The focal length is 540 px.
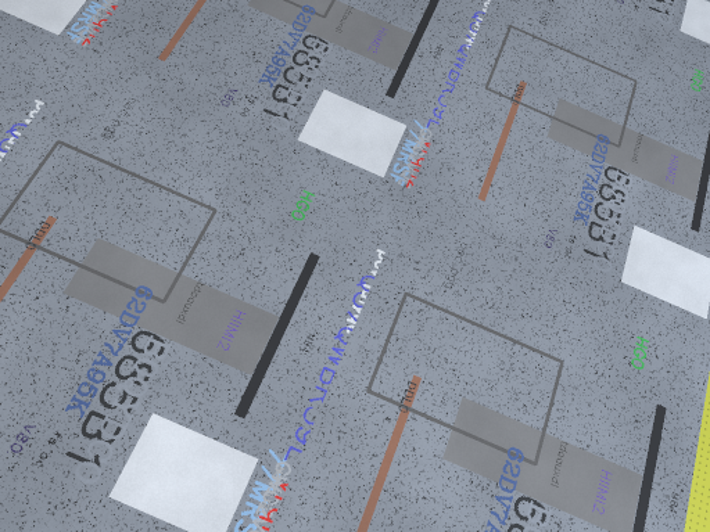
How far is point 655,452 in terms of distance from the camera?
262mm

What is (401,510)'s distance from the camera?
0.24 metres

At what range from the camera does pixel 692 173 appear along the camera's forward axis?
0.32 m

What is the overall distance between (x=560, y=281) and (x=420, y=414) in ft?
0.34

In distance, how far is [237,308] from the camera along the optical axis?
0.837ft

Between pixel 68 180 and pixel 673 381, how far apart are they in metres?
0.32

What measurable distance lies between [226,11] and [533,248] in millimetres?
219

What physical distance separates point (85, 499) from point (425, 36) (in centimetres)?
29.8

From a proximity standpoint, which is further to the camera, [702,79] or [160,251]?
[702,79]

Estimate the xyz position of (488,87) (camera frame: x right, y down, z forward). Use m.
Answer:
(0.079, -0.106, 0.317)

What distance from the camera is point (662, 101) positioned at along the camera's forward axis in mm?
333

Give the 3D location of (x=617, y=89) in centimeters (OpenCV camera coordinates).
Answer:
(16.2, -10.9, 33.1)

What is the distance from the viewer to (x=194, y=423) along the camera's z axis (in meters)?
0.24

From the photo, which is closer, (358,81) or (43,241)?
(43,241)

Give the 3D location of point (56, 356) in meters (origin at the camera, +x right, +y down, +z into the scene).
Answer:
(-0.132, 0.040, 0.237)

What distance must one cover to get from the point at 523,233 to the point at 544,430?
10.2cm

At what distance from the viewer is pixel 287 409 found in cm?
24.4

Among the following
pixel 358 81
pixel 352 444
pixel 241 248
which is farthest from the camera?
pixel 358 81

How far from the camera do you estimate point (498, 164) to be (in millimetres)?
301

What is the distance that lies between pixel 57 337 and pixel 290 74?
0.18 metres

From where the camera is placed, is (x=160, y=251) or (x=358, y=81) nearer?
(x=160, y=251)

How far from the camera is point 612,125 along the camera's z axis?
12.66 inches

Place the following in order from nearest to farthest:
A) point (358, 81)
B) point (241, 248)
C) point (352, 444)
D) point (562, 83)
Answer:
1. point (352, 444)
2. point (241, 248)
3. point (358, 81)
4. point (562, 83)
